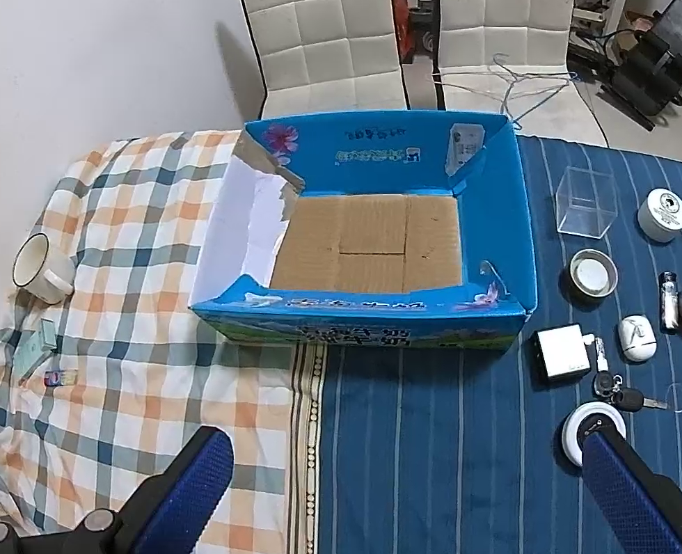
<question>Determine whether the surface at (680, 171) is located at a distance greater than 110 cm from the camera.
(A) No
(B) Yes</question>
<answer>A</answer>
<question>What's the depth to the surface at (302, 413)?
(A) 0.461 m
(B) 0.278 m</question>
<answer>A</answer>
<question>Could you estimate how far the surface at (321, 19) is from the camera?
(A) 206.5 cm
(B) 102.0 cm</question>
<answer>B</answer>
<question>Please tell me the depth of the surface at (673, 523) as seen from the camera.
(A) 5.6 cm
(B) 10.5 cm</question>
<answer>A</answer>
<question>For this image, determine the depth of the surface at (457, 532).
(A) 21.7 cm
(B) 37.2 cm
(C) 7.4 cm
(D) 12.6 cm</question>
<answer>B</answer>
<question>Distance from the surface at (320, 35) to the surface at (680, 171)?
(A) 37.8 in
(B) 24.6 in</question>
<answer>A</answer>
